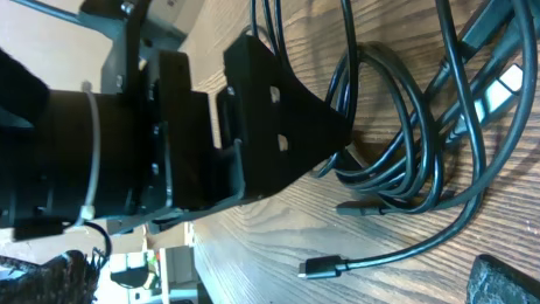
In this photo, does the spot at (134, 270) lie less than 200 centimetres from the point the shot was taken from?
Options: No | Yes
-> Yes
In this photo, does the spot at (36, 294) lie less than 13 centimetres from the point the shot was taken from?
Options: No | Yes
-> Yes
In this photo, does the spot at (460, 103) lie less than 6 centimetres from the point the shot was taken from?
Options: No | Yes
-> No
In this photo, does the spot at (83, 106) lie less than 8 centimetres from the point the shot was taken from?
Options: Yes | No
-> No
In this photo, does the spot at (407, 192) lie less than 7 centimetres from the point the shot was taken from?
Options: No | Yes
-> No
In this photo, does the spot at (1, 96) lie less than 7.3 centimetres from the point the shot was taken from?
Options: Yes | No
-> No
